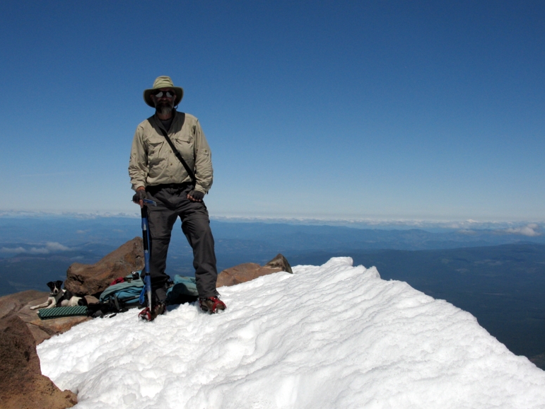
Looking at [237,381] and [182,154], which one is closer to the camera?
[237,381]

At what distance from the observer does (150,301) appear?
687 centimetres

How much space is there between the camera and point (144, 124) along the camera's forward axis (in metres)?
7.15

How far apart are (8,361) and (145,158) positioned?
4.34m

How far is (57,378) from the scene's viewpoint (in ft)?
16.2

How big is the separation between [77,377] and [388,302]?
4.46 metres

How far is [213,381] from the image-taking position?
450cm

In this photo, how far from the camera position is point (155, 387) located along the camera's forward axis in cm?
443

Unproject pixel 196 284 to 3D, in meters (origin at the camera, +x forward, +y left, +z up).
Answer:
(7.07, 1.53, -1.59)

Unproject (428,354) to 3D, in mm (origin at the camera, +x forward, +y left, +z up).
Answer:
(3705, -1549, -1503)

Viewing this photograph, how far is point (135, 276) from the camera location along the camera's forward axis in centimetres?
939

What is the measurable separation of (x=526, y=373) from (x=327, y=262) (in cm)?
797

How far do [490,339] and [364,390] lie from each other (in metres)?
1.40

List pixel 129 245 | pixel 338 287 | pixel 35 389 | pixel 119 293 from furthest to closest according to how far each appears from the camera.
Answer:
1. pixel 129 245
2. pixel 119 293
3. pixel 338 287
4. pixel 35 389

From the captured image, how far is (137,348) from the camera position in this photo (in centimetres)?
551

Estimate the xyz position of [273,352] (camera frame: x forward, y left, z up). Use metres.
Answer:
(4.78, -0.01, -1.97)

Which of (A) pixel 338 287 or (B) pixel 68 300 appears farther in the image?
(B) pixel 68 300

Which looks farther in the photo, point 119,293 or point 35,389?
point 119,293

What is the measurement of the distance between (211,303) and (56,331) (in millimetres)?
3457

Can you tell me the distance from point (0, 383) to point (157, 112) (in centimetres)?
522

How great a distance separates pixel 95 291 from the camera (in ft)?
34.0

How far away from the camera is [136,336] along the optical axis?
19.5ft

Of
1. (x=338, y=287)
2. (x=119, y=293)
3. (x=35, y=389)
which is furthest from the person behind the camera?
(x=119, y=293)
